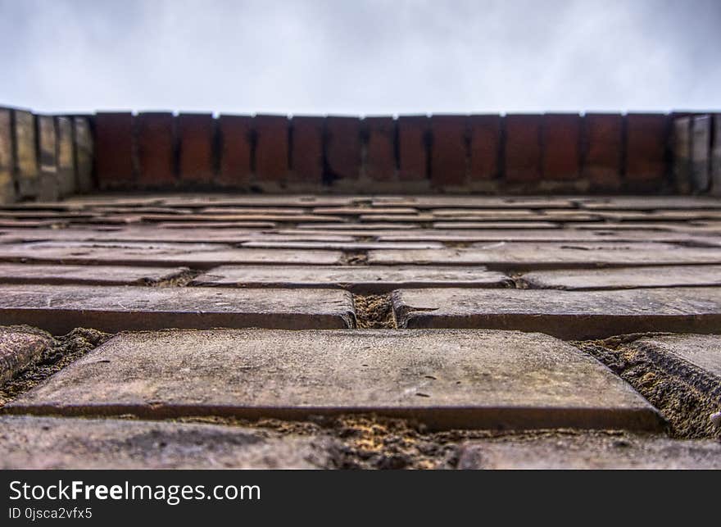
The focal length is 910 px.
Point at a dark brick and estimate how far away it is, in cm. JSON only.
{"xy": [26, 154], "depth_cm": 176.2}
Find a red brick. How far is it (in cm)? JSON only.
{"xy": [114, 150], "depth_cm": 197.8}
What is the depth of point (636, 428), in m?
0.79
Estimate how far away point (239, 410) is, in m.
0.79
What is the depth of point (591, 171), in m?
1.98
